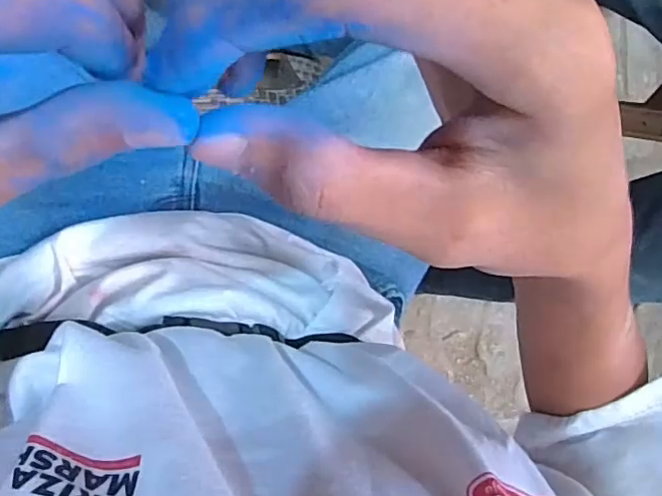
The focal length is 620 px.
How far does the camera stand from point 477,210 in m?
0.118

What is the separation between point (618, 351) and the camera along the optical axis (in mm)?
249

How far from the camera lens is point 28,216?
1.388 feet

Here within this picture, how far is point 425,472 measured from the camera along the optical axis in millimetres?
250

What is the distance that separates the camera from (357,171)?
0.111 m

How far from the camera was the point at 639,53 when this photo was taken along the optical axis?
42.88 inches

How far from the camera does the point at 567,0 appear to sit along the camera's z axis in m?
0.094

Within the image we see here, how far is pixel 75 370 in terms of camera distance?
0.268m

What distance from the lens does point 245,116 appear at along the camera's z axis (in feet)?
0.352
